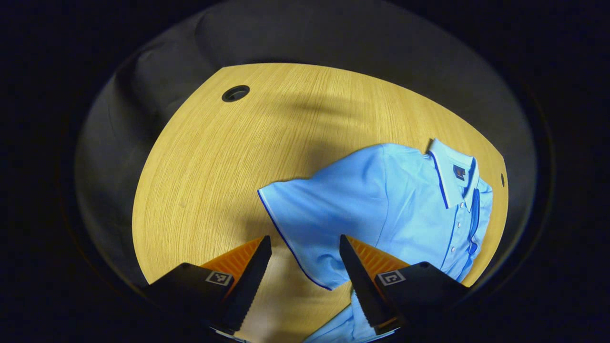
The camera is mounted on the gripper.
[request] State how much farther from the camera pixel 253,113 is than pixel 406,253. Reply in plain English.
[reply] Along the depth axis, pixel 253,113 lies beyond pixel 406,253 by 6.6 cm.
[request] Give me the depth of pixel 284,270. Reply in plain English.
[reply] Along the camera's viewing axis, pixel 284,270 is 14.2 cm out.
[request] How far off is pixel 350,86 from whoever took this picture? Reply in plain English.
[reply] The distance between the camera and pixel 350,86 comes out to 22.9 cm.
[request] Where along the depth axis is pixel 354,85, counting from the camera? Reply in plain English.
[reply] Pixel 354,85 has a depth from the camera of 22.9 cm.
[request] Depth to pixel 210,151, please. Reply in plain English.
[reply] The camera depth at pixel 210,151 is 18.6 cm.
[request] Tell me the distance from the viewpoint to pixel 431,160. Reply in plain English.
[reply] Measured from the camera, pixel 431,160 is 17.6 cm away.
